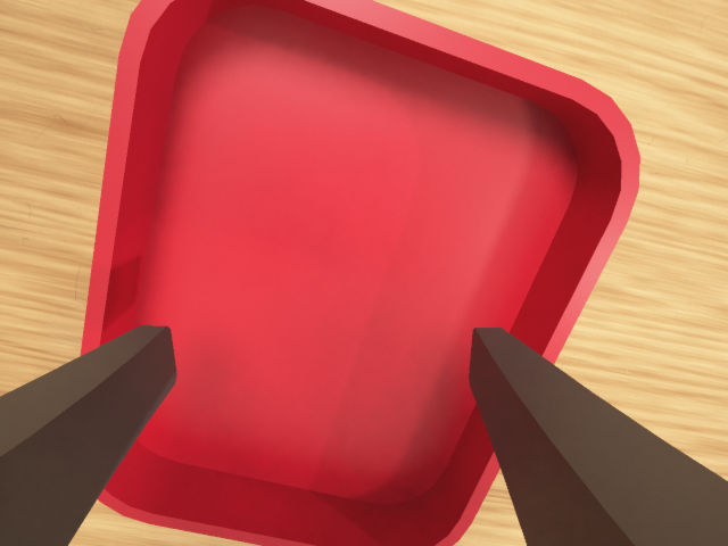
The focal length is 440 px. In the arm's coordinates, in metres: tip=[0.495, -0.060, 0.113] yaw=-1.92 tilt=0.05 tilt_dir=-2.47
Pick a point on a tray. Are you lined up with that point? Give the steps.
Tray: pixel (338, 258)
Going straight down, the gripper lands at: (328, 289)
Gap right in the picture ≈ 0.004 m
Gap up in the picture ≈ 0.010 m
Picture right, in the arm's axes = (cos(yaw), sin(yaw)) = (cos(-1.92), sin(-1.92)) = (-0.342, -0.940)
Picture up, in the arm's axes = (-sin(yaw), cos(yaw)) = (0.940, -0.342)
Move = gap right × picture right + gap up × picture up = 0.004 × (-0.342, -0.940) + 0.010 × (0.940, -0.342) = (0.008, -0.007) m
New position = tip + move = (0.495, -0.060) + (0.008, -0.007) = (0.503, -0.067) m
Distance to move = √(0.008² + (-0.007)²) = 0.011 m
Lined up (within 0.02 m)? 0.011 < 0.02, so yes
